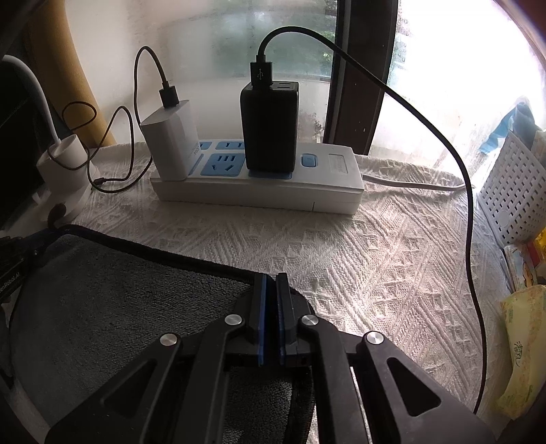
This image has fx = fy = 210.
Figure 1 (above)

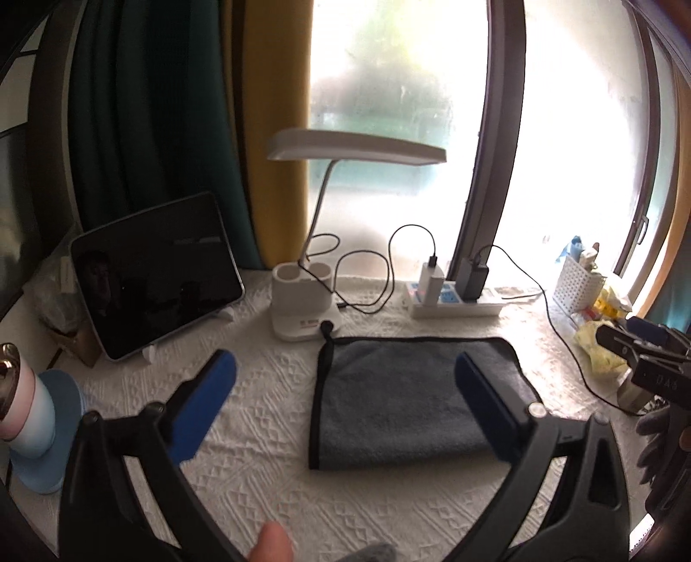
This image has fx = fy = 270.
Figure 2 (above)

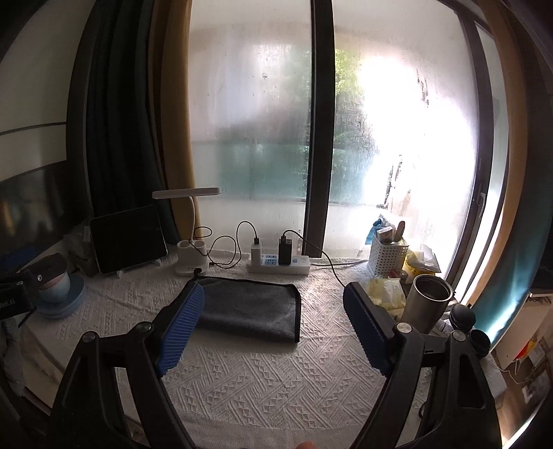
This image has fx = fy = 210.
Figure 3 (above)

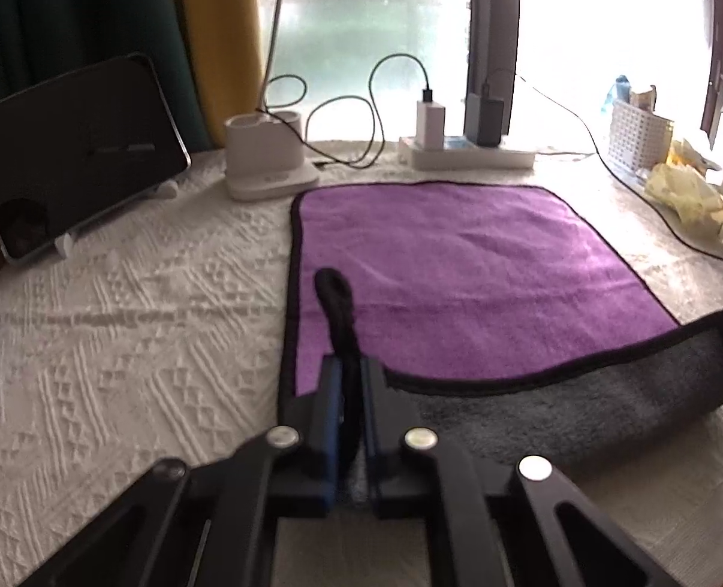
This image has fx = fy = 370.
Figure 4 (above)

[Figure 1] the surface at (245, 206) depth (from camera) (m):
0.174
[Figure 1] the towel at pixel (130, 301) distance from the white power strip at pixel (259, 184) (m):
0.129
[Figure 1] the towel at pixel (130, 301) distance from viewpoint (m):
0.112
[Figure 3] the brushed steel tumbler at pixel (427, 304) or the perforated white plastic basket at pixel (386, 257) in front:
brushed steel tumbler
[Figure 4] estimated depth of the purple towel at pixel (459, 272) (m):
0.266
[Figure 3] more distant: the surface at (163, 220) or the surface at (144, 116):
surface at (163, 220)
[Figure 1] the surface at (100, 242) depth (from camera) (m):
0.143
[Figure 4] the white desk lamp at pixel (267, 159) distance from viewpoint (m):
0.386
